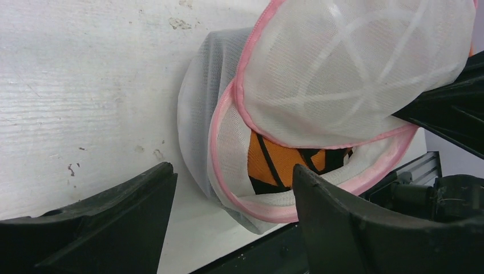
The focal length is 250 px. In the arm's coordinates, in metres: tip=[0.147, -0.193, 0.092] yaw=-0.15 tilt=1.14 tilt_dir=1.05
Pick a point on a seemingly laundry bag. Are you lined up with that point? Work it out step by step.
Seemingly laundry bag: pixel (299, 82)
Where the gripper would land, going straight down: (228, 168)
Gap right in the image ≈ 0.021 m
Gap up in the image ≈ 0.048 m
Image right, in the arm's axes = (cos(yaw), sin(yaw)) = (cos(-0.15), sin(-0.15)) = (0.989, -0.149)
Image up, in the arm's axes = (-sin(yaw), cos(yaw)) = (0.149, 0.989)
Move = gap right · image right + gap up · image up = 0.021 · (0.989, -0.149) + 0.048 · (0.149, 0.989) = (0.028, 0.044) m
New position = tip + move = (0.147, -0.193) + (0.028, 0.044) = (0.175, -0.149) m
Length of the move = √(0.028² + 0.044²) = 0.052 m
Lined up (within 0.02 m)? 0.052 ≥ 0.02, so no
